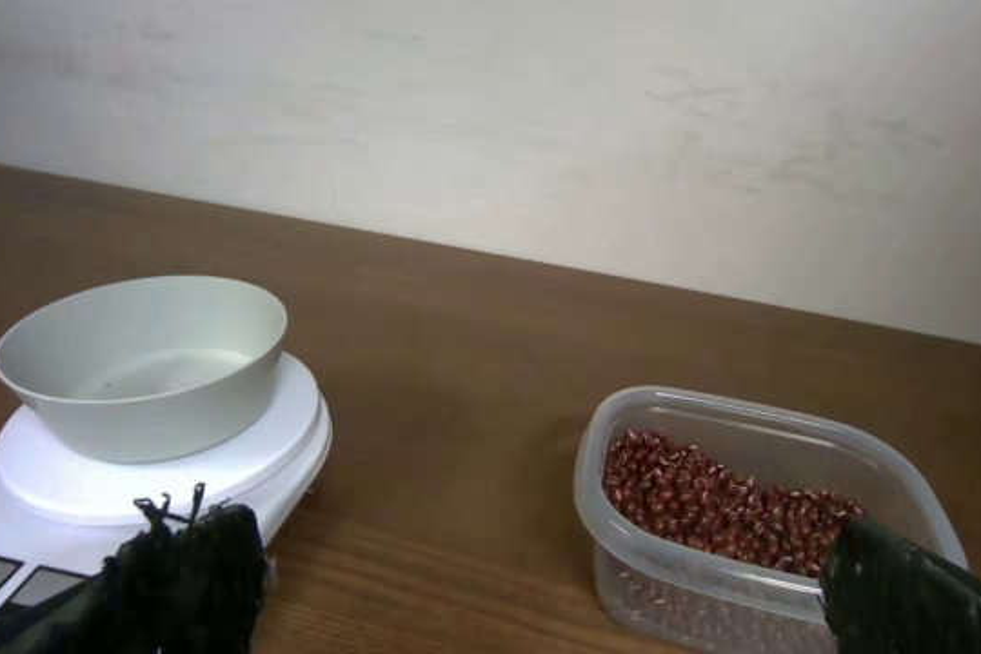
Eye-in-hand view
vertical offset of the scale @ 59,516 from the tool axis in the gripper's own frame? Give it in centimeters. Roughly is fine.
down 11 cm
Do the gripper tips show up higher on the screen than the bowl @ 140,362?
no
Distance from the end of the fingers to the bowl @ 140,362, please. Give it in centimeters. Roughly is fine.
33 cm
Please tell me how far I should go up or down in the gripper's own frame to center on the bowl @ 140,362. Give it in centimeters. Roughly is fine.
down 8 cm
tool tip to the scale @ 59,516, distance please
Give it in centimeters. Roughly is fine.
27 cm
